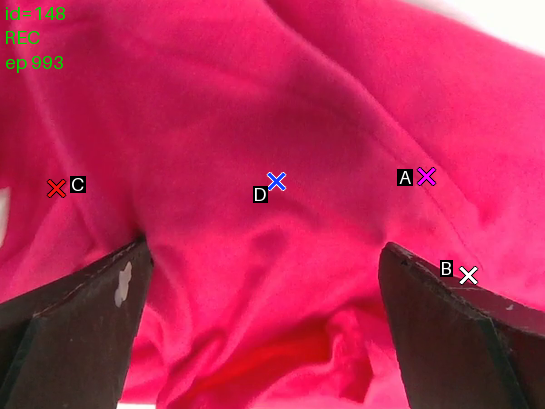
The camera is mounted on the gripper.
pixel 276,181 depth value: 13.9 centimeters.
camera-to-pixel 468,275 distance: 17.1 centimeters.
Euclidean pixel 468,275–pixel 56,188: 16.7 centimeters.
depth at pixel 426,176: 14.4 centimeters.
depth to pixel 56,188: 13.0 centimeters.
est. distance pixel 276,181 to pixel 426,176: 5.5 centimeters.
